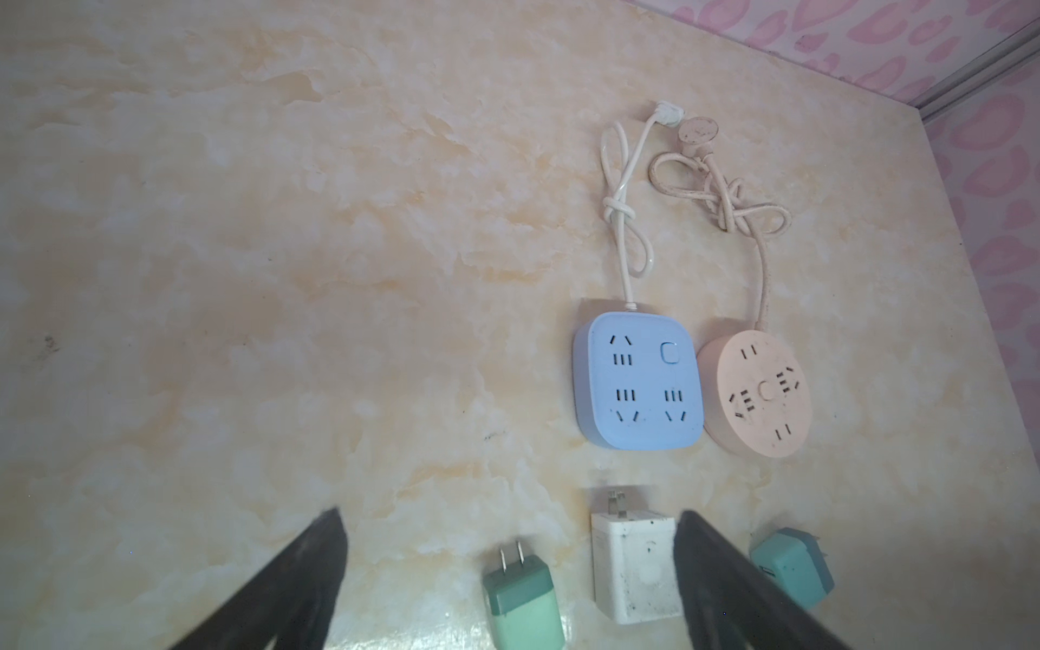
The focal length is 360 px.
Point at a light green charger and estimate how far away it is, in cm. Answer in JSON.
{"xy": [518, 587], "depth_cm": 22.3}
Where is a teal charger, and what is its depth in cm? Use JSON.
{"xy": [788, 556], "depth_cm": 28.1}
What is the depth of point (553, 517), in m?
0.26
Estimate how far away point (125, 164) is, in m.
0.24
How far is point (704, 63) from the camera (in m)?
0.45
